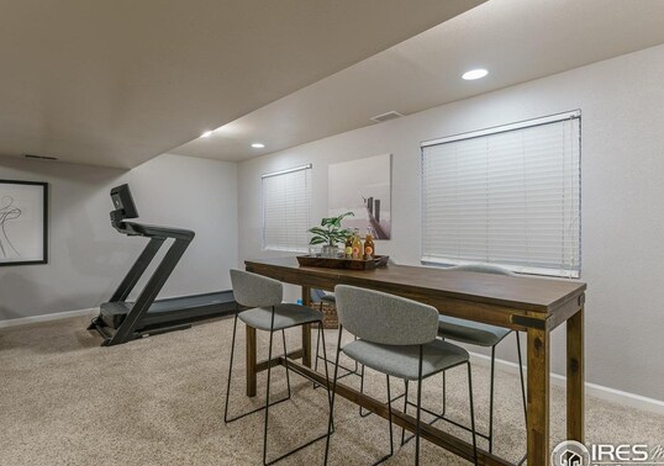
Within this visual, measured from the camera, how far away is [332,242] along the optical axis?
91.1 inches

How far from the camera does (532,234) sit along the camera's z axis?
280cm

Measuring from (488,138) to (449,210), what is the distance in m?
0.66

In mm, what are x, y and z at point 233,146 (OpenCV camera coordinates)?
(-1308, -1148, 4566)

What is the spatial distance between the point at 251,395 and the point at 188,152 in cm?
370

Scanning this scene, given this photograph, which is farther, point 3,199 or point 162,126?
point 3,199

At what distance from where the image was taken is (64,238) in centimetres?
420

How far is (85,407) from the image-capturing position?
2.18 metres

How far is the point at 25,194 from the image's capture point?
392 cm

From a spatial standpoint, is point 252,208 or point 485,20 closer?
point 485,20

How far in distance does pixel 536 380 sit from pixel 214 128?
8.87ft

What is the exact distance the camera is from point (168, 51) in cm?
160

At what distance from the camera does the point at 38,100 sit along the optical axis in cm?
214

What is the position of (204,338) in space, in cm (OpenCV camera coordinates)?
(-136, 112, 361)

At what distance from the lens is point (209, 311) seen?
13.5 feet

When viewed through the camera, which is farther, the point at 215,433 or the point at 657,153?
the point at 657,153

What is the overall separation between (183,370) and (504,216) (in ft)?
9.55

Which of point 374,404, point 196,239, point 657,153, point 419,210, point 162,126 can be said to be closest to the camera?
point 374,404

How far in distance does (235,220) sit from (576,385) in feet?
16.6

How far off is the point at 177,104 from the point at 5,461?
221cm

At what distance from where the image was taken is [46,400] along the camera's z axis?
2255mm

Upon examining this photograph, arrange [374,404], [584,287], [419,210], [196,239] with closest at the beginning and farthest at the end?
[584,287], [374,404], [419,210], [196,239]

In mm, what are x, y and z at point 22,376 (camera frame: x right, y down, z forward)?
(-2457, 1141, 2590)
